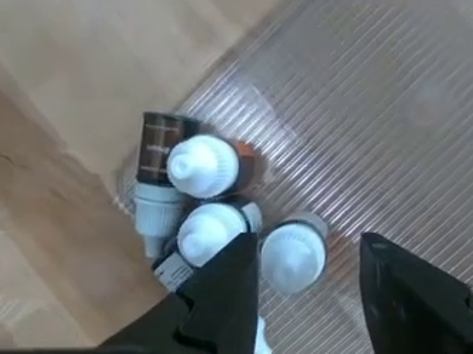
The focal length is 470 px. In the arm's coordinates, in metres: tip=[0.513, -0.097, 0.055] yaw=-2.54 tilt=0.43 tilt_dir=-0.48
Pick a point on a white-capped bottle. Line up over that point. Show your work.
White-capped bottle: pixel (295, 247)
Spot straight below the gripper: (324, 235)
Gap right in the image ≈ -0.008 m
Gap up in the image ≈ -0.003 m
Image right, in the arm's axes = (cos(yaw), sin(yaw)) = (cos(-2.54), sin(-2.54)) = (-0.824, -0.566)
Image up, in the arm's axes = (-sin(yaw), cos(yaw)) = (0.566, -0.824)
Move = gap right · image right + gap up · image up = -0.008 · (-0.824, -0.566) + (-0.003) · (0.566, -0.824) = (0.005, 0.007) m
New position = tip + move = (0.513, -0.097) + (0.005, 0.007) = (0.518, -0.090) m
Distance to move = √(0.005² + 0.007²) = 0.009 m
Lined up before moving (within 0.02 m)? 0.009 < 0.02, so yes
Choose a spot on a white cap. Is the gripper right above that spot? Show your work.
White cap: pixel (202, 163)
Spot straight below the gripper: (324, 235)
Gap right in the image ≈ -0.033 m
Gap up in the image ≈ 0.021 m
Image right, in the arm's axes = (cos(yaw), sin(yaw)) = (cos(-2.54), sin(-2.54)) = (-0.824, -0.566)
Image up, in the arm's axes = (-sin(yaw), cos(yaw)) = (0.566, -0.824)
Move = gap right · image right + gap up · image up = -0.033 · (-0.824, -0.566) + 0.021 · (0.566, -0.824) = (0.039, 0.001) m
New position = tip + move = (0.513, -0.097) + (0.039, 0.001) = (0.552, -0.096) m
Distance to move = √(0.039² + 0.001²) = 0.039 m
Lined up (within 0.02 m)? 0.039 ≥ 0.02, so no
